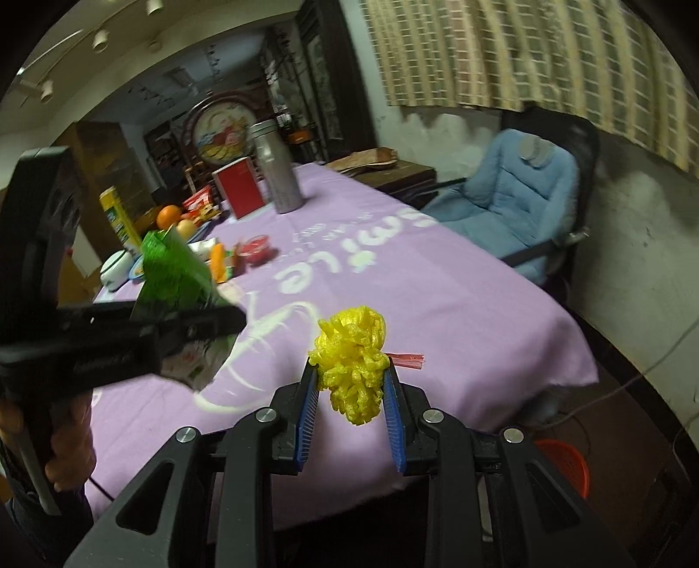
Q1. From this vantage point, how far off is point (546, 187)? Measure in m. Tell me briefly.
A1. The depth of point (546, 187) is 0.504 m.

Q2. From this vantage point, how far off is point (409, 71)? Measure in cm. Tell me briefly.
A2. From the viewpoint of this photo, point (409, 71) is 89.1 cm away.

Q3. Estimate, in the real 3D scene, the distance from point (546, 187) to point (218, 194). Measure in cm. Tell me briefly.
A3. Point (546, 187) and point (218, 194) are 87.5 cm apart.

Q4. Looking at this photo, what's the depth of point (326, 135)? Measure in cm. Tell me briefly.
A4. Point (326, 135) has a depth from the camera of 187.4 cm.

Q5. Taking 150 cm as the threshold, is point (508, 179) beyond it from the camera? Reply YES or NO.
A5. NO

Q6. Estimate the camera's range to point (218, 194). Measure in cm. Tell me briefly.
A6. Point (218, 194) sits 64.4 cm from the camera.

